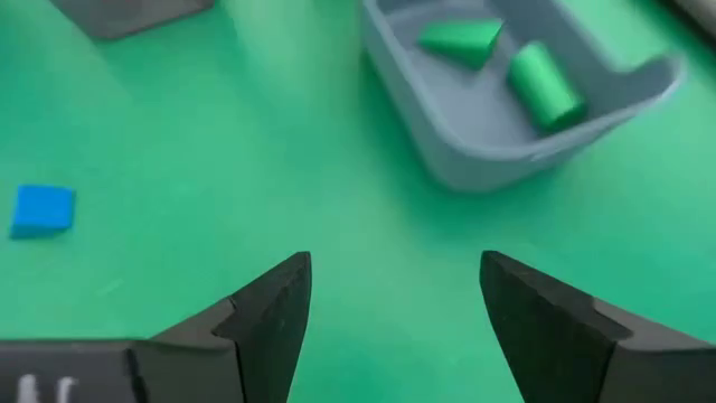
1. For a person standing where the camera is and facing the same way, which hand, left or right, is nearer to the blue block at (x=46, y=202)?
left
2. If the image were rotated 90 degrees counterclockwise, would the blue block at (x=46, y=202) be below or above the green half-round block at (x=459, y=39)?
below
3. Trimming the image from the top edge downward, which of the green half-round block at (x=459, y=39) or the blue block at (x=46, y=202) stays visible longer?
the blue block
